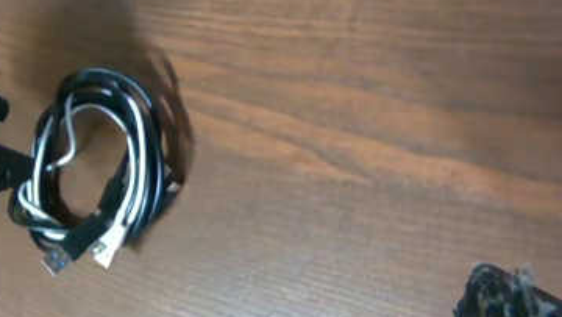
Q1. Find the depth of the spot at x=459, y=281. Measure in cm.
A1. About 25.2 cm from the camera.

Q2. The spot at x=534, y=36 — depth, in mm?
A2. Somewhere near 266 mm.

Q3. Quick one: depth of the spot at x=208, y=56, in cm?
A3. The depth is 32.2 cm.

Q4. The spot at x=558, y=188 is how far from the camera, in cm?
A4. Depth: 24.9 cm.

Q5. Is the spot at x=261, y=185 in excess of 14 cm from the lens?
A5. yes

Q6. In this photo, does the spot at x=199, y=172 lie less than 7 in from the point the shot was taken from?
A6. no

